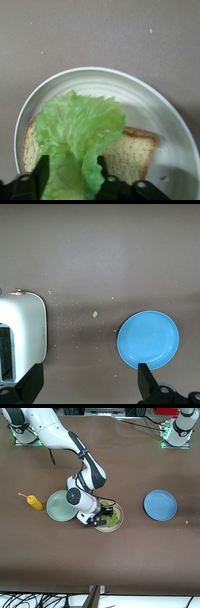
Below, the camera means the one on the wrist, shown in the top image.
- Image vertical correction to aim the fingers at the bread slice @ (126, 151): Up
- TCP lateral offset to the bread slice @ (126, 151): Right: 5cm
